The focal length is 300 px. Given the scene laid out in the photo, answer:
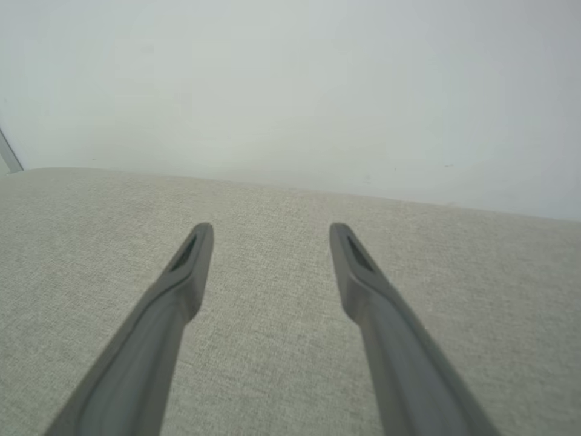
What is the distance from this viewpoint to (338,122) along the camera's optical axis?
1.484 ft

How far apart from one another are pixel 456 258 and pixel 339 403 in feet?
0.494

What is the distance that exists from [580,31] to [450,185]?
22.0 cm

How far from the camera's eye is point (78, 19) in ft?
1.590

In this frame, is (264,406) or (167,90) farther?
(167,90)

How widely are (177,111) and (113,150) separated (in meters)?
0.222

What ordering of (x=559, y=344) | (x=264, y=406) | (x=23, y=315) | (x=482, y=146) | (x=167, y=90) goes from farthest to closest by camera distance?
(x=167, y=90) → (x=482, y=146) → (x=23, y=315) → (x=559, y=344) → (x=264, y=406)

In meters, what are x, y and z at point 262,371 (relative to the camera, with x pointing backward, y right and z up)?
(-0.167, -0.016, -0.087)

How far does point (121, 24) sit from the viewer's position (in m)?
0.469

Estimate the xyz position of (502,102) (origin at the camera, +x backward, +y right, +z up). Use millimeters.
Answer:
(-378, 265, 145)

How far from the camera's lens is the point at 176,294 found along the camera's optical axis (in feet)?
0.250

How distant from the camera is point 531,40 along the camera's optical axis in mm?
337

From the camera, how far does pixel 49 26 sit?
50.9 cm

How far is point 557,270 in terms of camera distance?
22.6 centimetres

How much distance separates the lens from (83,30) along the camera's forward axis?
49.5 centimetres

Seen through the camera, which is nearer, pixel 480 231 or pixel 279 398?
pixel 279 398

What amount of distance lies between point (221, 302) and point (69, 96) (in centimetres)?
65.8

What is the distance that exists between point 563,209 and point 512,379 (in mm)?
381

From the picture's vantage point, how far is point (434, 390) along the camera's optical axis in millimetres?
57

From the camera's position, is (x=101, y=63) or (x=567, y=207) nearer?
(x=567, y=207)

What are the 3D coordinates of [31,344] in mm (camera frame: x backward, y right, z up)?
(-182, -176, -86)

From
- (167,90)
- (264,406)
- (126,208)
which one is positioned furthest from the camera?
(167,90)

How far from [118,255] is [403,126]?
39.6 cm
